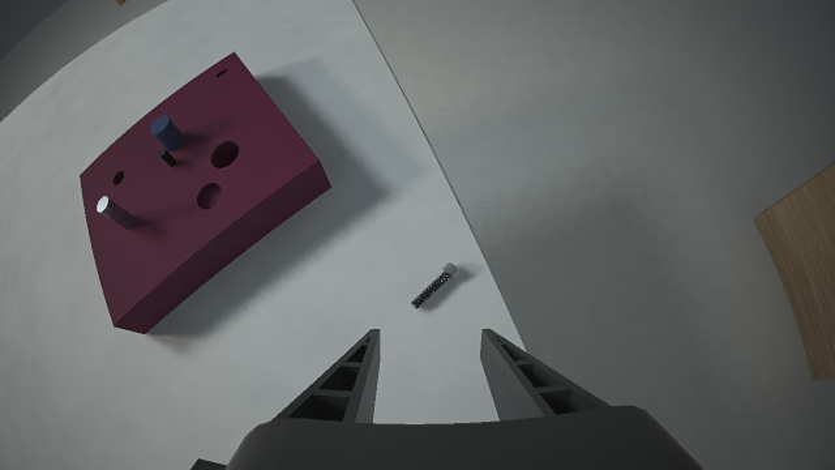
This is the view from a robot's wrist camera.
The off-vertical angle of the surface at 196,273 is 0 degrees.
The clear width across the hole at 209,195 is 0.8 inches.
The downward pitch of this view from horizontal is 69 degrees.
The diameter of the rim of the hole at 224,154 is 0.9 inches.
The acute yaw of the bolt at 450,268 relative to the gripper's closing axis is 44 degrees.
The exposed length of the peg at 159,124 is 0.9 inches.
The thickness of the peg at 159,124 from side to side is 0.7 inches.
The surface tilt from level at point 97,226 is 0 degrees.
